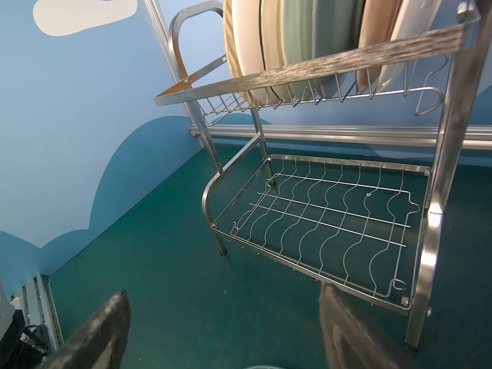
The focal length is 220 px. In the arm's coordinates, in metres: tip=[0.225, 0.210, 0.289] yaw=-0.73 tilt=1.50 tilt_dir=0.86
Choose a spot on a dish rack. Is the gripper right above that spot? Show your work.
Dish rack: at (325, 216)
Going straight down, the gripper lands: below the picture
Error right in the picture ≈ 0.151 m
Error up in the picture ≈ 0.290 m
Picture right, in the arm's axes = (cos(yaw), sin(yaw)) = (cos(-0.73), sin(-0.73)) = (0.745, -0.667)
Picture up, in the arm's axes = (-sin(yaw), cos(yaw)) = (0.667, 0.745)
Move = error right × picture right + error up × picture up = 0.151 × (0.745, -0.667) + 0.290 × (0.667, 0.745) = (0.306, 0.115) m
New position = tip + move = (0.225, 0.210) + (0.306, 0.115) = (0.531, 0.325) m
Length of the move = √(0.306² + 0.115²) = 0.327 m
Lined up (within 0.02 m)? 0.327 ≥ 0.02, so no
